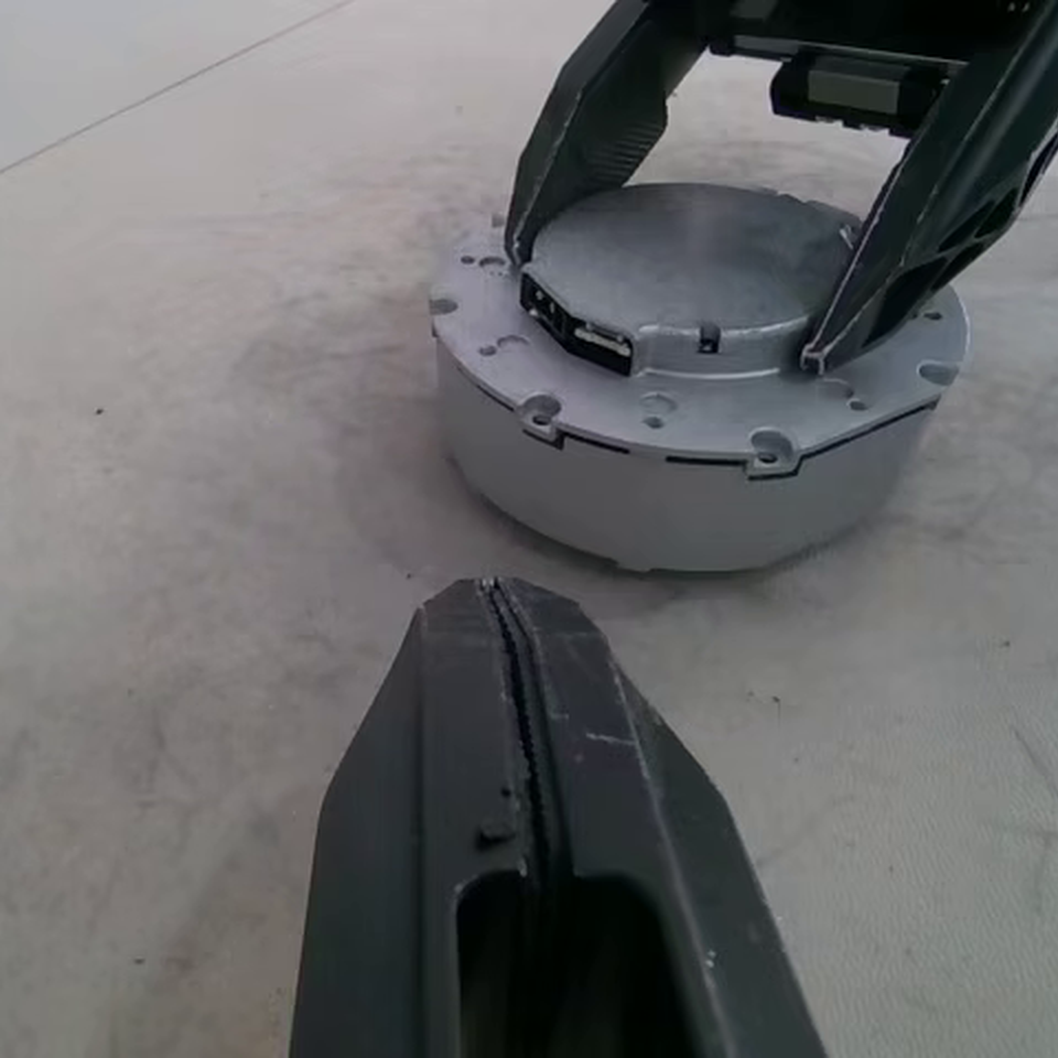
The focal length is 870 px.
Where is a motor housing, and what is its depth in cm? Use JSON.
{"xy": [686, 452], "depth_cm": 12.3}
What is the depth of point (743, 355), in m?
0.133
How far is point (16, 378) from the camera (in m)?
0.195
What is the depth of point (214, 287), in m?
0.221
